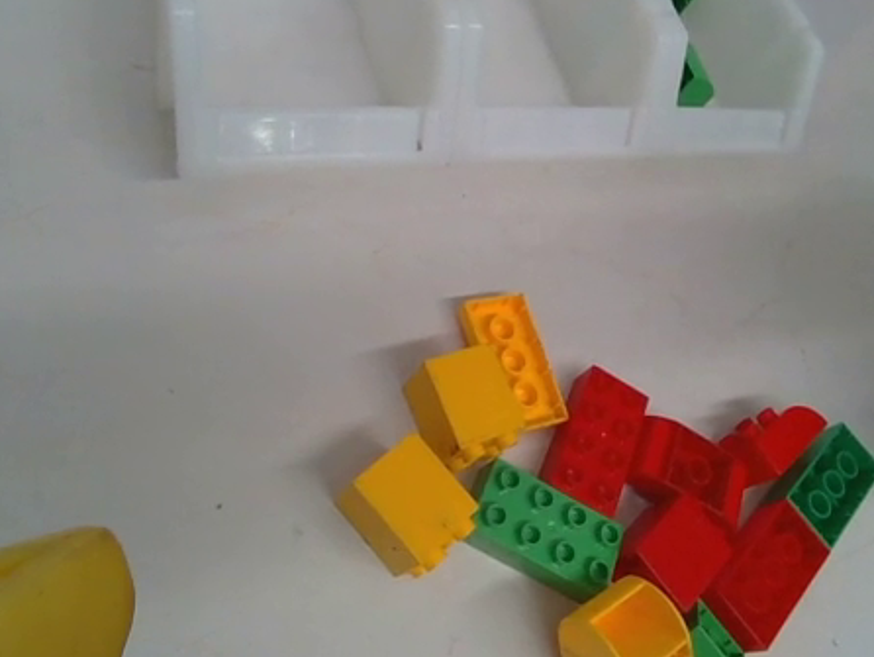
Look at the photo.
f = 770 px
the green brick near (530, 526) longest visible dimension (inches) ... 2.4
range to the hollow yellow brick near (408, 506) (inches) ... 11.0
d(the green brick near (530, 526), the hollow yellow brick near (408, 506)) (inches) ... 2.2
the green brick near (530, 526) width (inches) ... 1.3
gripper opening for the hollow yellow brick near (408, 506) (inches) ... 1.7
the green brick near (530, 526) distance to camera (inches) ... 12.0
